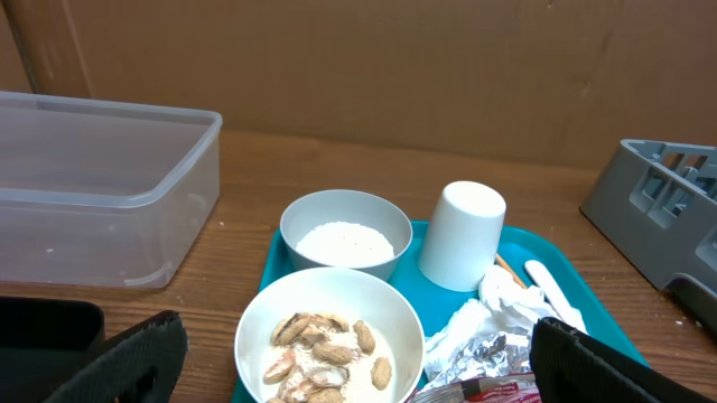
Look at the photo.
quick q: the point at 458,169 under 9 in from the cam?
No
Who is nearer to the camera, the point at 567,86 or the point at 317,251?
The point at 317,251
Estimate depth: the point at 593,50.
20.8 in
Does the point at 258,54 lie beyond 9 in of the camera?
Yes
